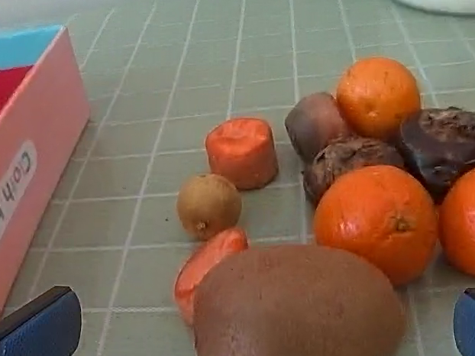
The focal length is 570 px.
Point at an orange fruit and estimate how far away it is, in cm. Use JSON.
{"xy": [377, 211], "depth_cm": 18.0}
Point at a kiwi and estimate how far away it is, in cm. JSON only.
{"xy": [208, 201], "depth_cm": 21.8}
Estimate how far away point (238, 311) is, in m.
0.15
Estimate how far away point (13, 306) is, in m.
0.21
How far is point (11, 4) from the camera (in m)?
0.52
